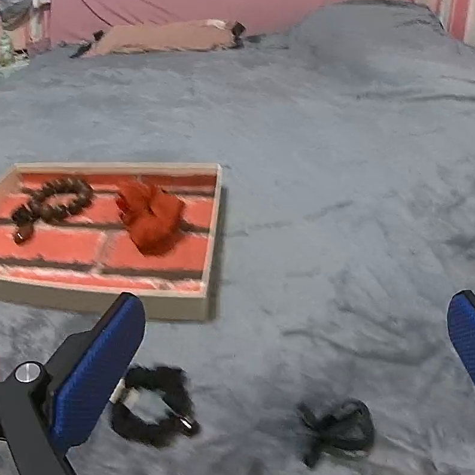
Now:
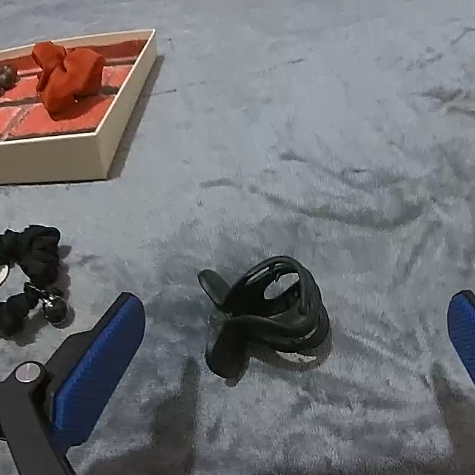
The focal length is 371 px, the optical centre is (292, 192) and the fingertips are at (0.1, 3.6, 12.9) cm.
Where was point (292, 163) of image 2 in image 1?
[348, 315]
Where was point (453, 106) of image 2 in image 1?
[470, 253]
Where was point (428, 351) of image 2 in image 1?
[436, 446]
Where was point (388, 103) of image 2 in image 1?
[419, 253]
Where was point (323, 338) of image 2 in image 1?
[371, 442]
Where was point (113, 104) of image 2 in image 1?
[206, 258]
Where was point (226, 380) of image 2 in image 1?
[308, 467]
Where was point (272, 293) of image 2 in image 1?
[341, 415]
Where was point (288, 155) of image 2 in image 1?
[344, 308]
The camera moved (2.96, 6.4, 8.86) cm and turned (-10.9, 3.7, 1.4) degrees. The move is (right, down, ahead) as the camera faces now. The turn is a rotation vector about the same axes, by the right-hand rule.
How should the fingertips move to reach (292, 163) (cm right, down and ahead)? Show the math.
In image 1: (348, 315)
Lens distortion: too large to triangulate
Estimated depth ≈ 24.0 cm
Right of the camera = (x - centre x) * depth / focal length = (292 - 292) * 24.0 / 371 = 0.0 cm
Down from the camera = (y - centre y) * depth / focal length = (163 - 192) * 24.0 / 371 = -1.9 cm
From the fingertips = (right, down, depth) - fingertips = (0.0, -1.9, 24.0) - (0.1, 3.6, 12.9) = (-0.1, -5.5, 11.1) cm
If I closed now, would that point be between the fingertips? no
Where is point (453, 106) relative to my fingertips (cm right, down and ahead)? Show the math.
In image 1: (470, 253)
Lens distortion: too large to triangulate
Estimated depth ≈ 28.9 cm
Right of the camera ≈ 13.7 cm
Down from the camera ≈ -7.4 cm
From the fingertips = (right, down, depth) - fingertips = (13.7, -7.4, 28.9) - (0.1, 3.6, 12.9) = (13.6, -11.0, 16.0) cm
If I closed now, would that point be between the fingertips? no
